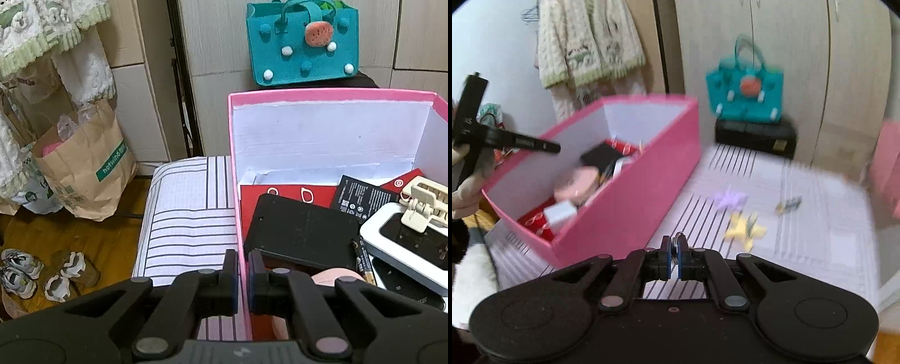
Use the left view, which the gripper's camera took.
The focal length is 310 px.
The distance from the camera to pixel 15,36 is 21.3 inches.
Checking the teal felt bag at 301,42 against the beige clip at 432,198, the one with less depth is the beige clip.
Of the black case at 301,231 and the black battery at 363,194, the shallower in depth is the black case.
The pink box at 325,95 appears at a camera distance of 9.6 inches.
